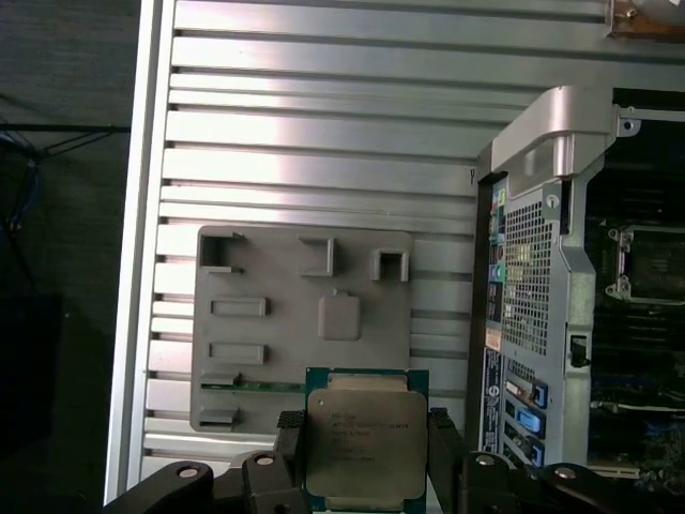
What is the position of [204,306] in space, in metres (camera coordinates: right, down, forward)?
(-0.137, 0.046, 0.428)

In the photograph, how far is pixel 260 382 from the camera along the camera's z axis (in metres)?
0.42

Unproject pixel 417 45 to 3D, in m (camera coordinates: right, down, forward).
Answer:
(0.081, -0.227, 0.443)

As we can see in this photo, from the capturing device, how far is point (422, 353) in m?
0.43

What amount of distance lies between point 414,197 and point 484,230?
0.08 metres

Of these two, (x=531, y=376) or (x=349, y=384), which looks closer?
(x=349, y=384)

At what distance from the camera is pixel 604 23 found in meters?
0.44

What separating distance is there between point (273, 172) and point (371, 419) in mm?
336

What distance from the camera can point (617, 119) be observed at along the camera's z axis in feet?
0.88

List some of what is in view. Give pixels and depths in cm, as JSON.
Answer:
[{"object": "slatted table", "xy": [320, 138], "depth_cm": 44.2}, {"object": "cpu", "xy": [366, 440], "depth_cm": 14.9}, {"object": "grey fixture plate", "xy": [268, 352], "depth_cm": 42.7}, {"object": "case wall", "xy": [523, 278], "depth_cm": 33.5}]

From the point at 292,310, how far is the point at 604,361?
0.31 metres

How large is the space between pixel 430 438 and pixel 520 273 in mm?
230

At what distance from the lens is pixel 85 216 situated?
130.9 centimetres

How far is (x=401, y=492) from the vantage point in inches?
5.85

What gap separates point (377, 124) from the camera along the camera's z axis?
1.448ft

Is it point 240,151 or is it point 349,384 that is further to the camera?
point 240,151

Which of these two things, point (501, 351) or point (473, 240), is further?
point (473, 240)

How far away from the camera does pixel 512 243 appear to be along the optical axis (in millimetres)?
362
